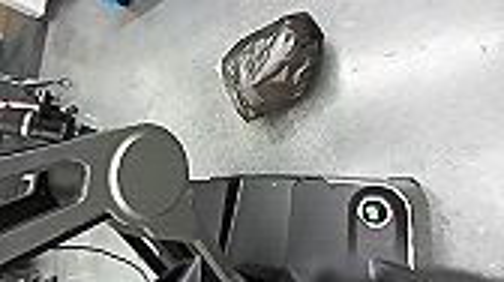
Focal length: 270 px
Determine the physical width of the dark trash bag at pixel (271, 64).
30.8 cm
Let me know the depth of the dark trash bag at pixel (271, 64).
80.5 cm
